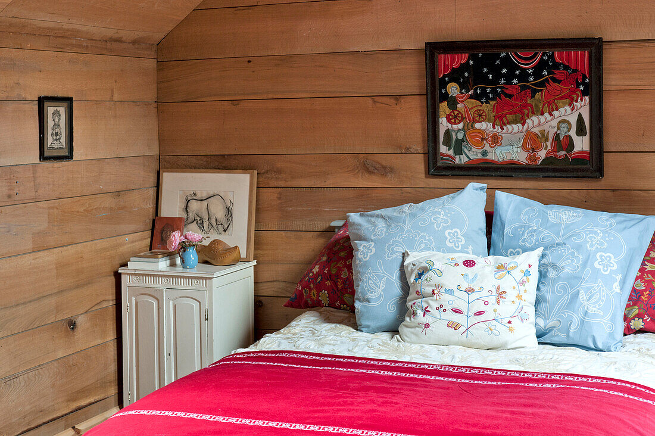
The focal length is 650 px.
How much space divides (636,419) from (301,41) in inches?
79.4

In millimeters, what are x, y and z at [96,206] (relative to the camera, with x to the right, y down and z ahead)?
(-968, -46, 2709)

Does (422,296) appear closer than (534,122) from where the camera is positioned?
Yes

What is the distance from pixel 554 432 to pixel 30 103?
2108 mm

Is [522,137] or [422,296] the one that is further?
[522,137]

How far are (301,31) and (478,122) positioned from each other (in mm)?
860

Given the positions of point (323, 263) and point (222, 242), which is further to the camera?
point (222, 242)

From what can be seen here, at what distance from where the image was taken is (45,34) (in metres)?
2.46

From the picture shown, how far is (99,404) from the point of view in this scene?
2.79 meters

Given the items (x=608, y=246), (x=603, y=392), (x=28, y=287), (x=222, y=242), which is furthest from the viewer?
(x=222, y=242)

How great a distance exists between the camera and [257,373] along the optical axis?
5.37 feet

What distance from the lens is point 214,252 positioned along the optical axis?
2.80m

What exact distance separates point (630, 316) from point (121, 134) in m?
2.14

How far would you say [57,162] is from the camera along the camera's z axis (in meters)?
2.53

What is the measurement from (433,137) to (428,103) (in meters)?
0.14

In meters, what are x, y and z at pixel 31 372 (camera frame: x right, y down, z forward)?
(-1.12, 0.58, 2.44)

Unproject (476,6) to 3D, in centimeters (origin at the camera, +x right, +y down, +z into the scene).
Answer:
(59, -83, 255)

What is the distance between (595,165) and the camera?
2.46m

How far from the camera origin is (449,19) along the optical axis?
259 cm

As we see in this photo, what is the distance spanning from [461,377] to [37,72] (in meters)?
1.90

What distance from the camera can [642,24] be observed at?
238 cm

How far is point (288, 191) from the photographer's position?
2883mm

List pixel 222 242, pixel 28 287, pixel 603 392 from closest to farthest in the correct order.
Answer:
pixel 603 392, pixel 28 287, pixel 222 242
